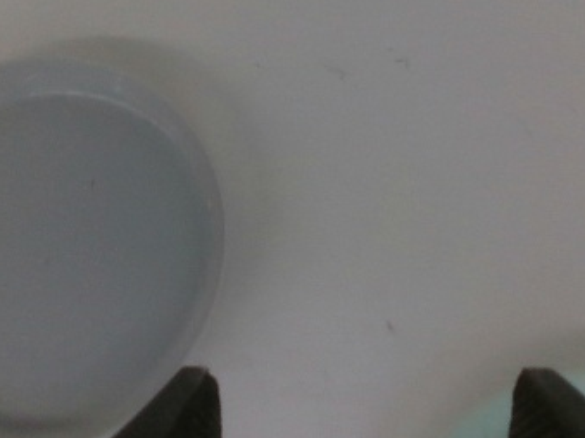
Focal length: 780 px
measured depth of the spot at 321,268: 14 in
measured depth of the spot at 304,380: 13 in
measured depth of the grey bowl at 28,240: 15 in
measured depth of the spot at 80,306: 14 in
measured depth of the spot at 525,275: 13 in
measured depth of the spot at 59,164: 15 in
